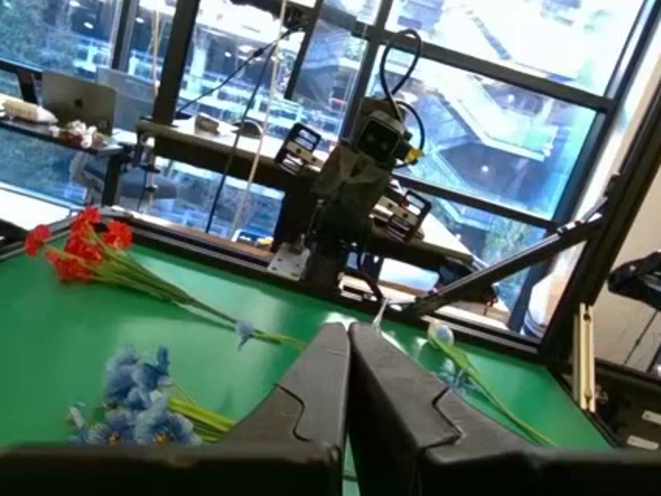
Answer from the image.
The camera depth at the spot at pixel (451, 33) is 3.3m.
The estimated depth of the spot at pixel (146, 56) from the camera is 3.2m.
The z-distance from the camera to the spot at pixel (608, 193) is 0.7m.
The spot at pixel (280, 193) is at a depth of 1.2m.
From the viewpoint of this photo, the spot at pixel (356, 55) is 3.2m away.
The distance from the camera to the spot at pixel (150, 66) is 3.2m.
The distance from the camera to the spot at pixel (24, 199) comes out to 3.3m.
